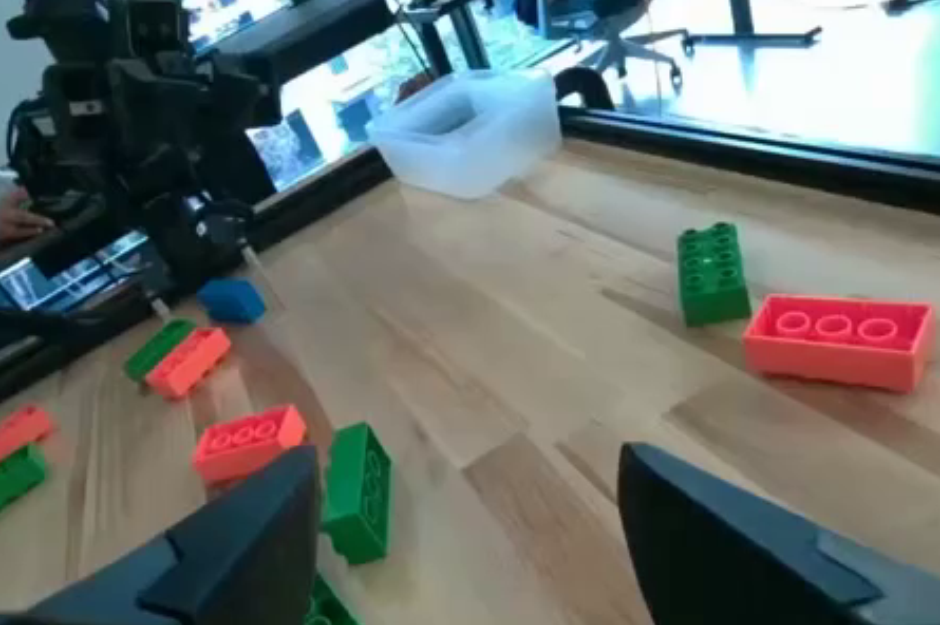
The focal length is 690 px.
Prompt: Turn this picture upside down. Is the red block @ (818, 338) then on the right or left of the green block @ (353, 522)?
Response: left

Prompt: In a horizontally flipped copy of this photo, which side would the red block @ (818, 338) be on compared with the green block @ (353, 522), right or left?
Response: left

